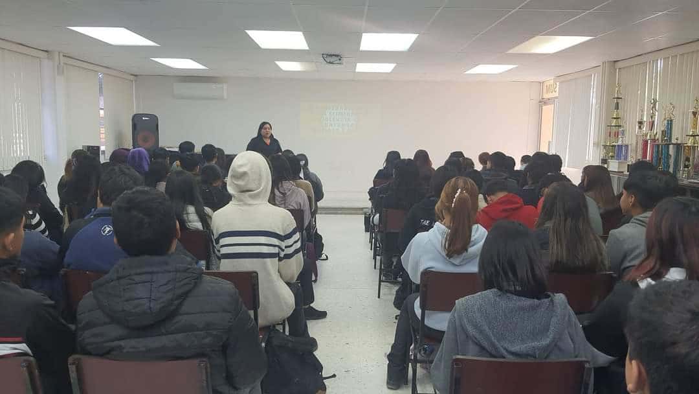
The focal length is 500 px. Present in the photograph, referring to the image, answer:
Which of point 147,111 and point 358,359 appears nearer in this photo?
point 358,359

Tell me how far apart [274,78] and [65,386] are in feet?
30.1

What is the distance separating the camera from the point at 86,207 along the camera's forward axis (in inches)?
155

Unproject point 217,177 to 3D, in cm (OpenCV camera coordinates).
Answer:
(-112, -16, 424)

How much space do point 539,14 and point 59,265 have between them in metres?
4.26

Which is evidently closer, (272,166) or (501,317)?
(501,317)

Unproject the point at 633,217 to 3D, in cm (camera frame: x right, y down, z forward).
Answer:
(151, 11, 266)

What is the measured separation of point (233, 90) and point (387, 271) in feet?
21.9

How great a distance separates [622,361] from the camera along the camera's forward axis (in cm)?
182

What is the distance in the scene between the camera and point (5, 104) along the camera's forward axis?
6438 mm

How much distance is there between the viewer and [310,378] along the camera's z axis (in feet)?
8.01

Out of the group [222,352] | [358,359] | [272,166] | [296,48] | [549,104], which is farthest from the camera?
[549,104]

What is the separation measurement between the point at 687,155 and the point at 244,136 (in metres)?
7.72

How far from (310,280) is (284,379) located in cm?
100

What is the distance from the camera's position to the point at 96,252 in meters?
2.18

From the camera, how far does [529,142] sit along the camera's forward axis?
10.7 metres

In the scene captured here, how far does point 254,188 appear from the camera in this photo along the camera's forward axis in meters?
2.61

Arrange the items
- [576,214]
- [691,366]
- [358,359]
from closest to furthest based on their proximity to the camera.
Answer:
[691,366], [576,214], [358,359]

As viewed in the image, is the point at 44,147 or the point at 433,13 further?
the point at 44,147

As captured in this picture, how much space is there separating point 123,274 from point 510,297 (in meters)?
1.17

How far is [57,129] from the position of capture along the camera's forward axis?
748cm

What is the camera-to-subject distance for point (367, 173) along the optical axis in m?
10.7

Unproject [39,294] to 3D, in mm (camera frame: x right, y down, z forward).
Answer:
(-937, 295, 1521)
